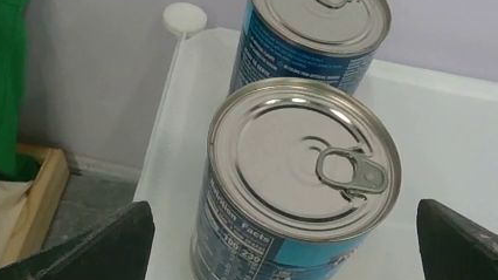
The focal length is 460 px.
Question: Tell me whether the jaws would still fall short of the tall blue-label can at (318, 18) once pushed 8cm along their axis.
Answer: yes

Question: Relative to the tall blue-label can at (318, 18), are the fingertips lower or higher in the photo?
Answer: lower

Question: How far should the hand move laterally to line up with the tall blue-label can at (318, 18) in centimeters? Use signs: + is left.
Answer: -2.0

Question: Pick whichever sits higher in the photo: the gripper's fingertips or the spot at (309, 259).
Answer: the gripper's fingertips

